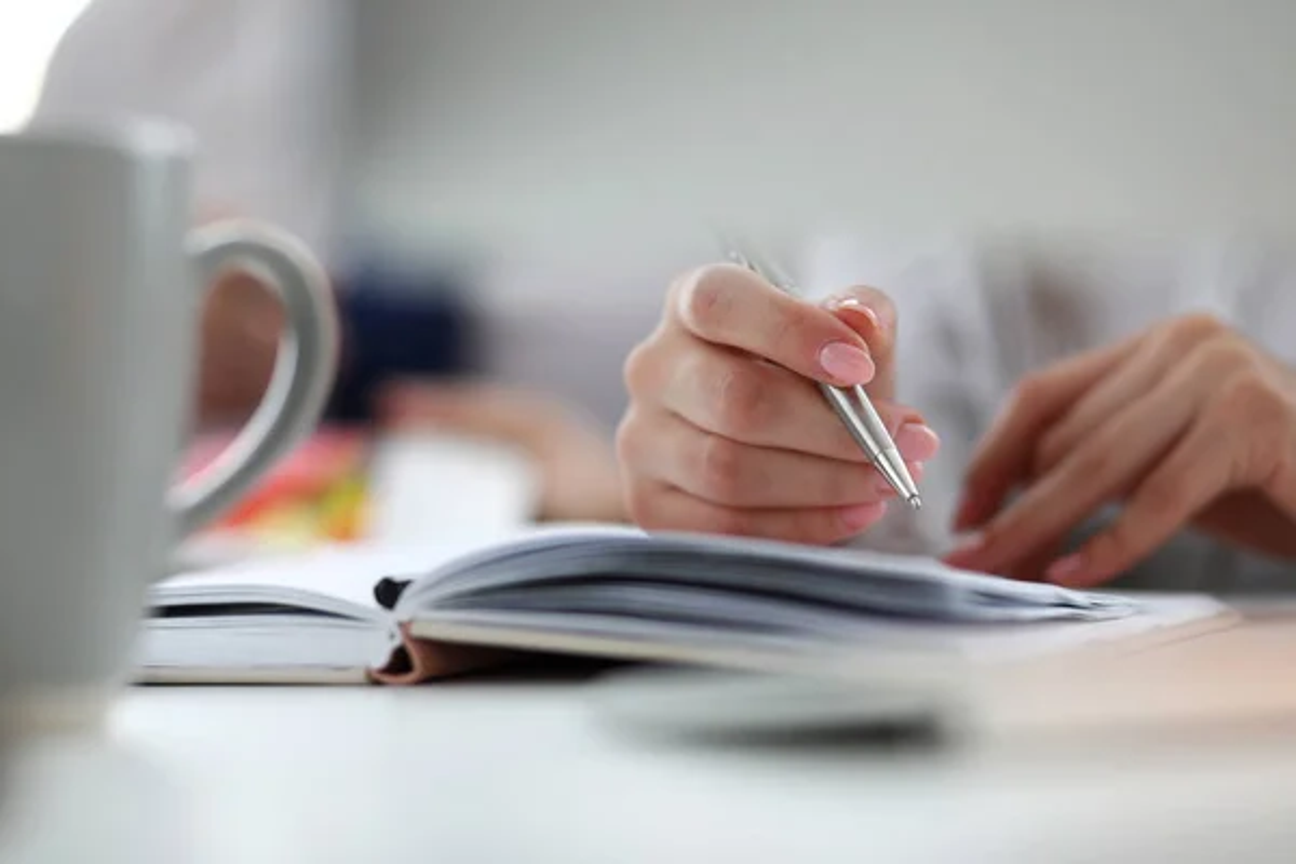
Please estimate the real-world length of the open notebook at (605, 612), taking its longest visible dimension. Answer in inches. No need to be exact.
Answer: 11 inches.
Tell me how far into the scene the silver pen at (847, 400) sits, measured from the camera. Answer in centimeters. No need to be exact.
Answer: 70 centimeters.
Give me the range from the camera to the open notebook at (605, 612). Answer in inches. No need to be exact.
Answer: 26 inches.
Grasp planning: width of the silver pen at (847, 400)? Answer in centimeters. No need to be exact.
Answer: 1 centimeter.
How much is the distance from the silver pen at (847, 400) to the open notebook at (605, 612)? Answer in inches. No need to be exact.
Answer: 4 inches.
